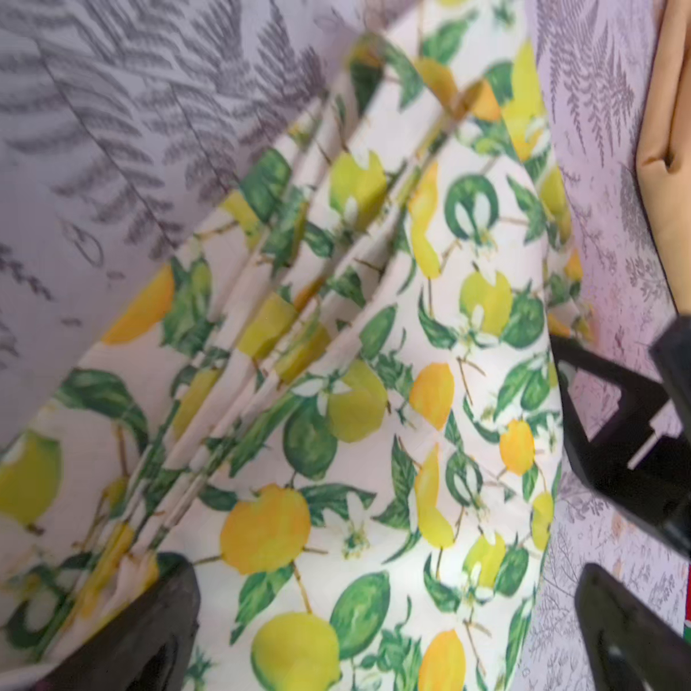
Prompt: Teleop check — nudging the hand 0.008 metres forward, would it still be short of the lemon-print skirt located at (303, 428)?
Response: Yes.

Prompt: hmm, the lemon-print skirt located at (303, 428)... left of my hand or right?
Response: From what I can see, left.

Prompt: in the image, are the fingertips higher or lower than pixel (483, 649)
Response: In the image, the fingertips appear higher than pixel (483, 649).

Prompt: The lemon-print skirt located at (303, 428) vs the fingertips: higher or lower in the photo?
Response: The lemon-print skirt located at (303, 428) is higher in the photo.

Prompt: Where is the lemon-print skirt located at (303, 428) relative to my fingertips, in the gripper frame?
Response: It's 0.023 metres left, 0.027 metres up and 0.020 metres forward.

